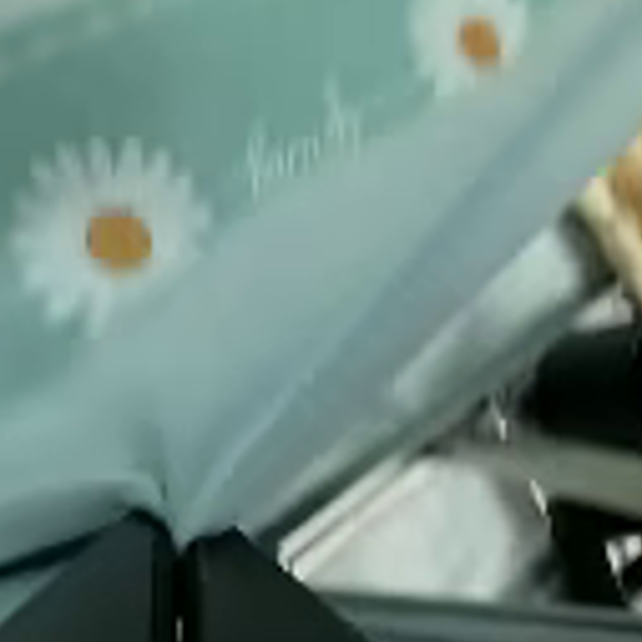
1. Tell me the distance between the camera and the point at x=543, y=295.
0.804 m.
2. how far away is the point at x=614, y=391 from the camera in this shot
0.706 m.
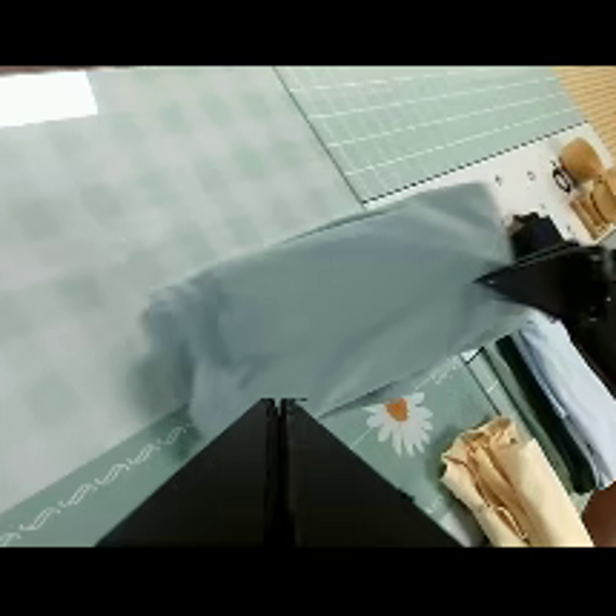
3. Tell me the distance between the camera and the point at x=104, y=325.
0.619 m.
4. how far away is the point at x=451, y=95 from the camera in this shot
1.348 m.
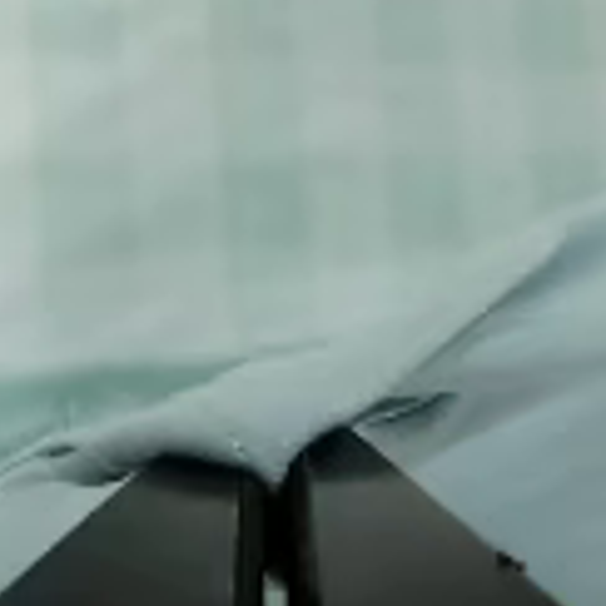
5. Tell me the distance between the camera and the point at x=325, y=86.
0.521 m.
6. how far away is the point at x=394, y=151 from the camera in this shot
0.532 m.
